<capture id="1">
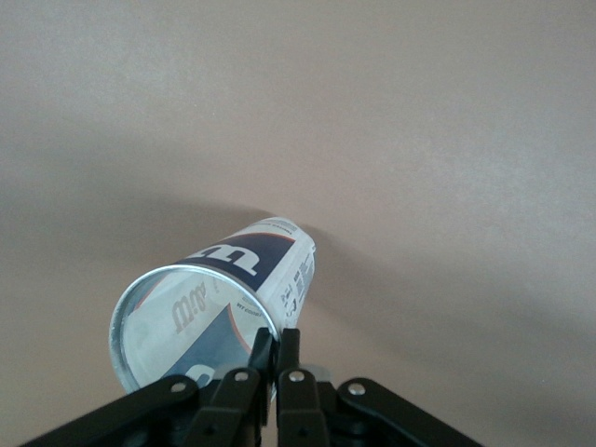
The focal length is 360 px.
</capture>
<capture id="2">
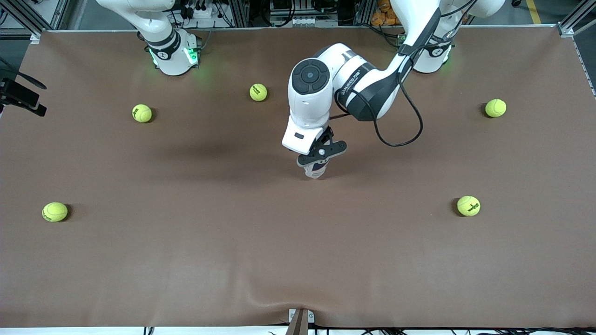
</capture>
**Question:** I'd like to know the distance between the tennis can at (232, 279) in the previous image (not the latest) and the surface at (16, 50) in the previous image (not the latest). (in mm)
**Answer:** 378 mm

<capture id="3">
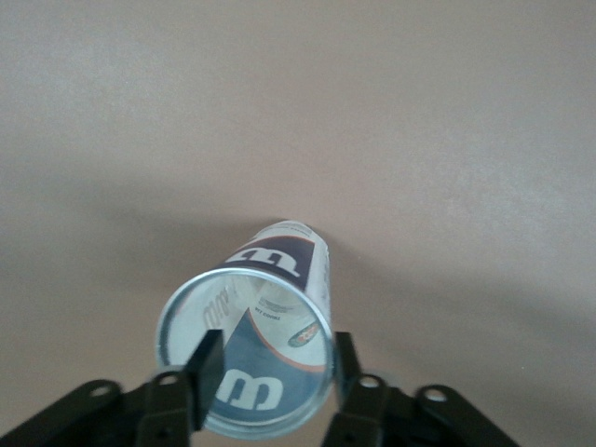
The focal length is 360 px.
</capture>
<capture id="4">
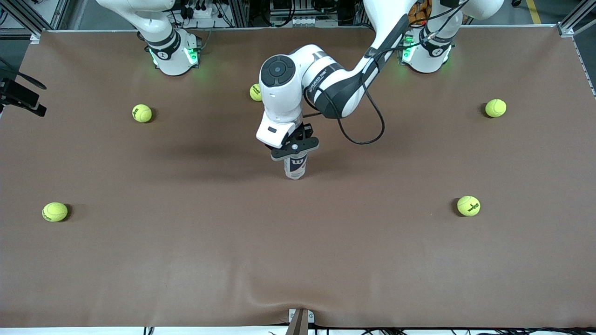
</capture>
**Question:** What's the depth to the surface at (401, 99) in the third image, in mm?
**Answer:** 333 mm

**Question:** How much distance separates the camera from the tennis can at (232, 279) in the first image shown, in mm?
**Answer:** 155 mm

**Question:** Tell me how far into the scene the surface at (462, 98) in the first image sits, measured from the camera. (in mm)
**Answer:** 351 mm

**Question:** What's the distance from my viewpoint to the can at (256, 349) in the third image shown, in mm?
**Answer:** 185 mm

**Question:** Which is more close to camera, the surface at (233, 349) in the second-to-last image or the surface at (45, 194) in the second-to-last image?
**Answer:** the surface at (233, 349) in the second-to-last image

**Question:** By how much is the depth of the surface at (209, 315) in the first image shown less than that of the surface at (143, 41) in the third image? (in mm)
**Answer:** 114 mm

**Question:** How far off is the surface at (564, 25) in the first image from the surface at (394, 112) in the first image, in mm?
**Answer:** 174 mm

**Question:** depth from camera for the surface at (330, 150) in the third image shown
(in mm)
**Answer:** 340 mm

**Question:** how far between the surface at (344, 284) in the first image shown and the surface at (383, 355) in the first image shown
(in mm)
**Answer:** 94 mm

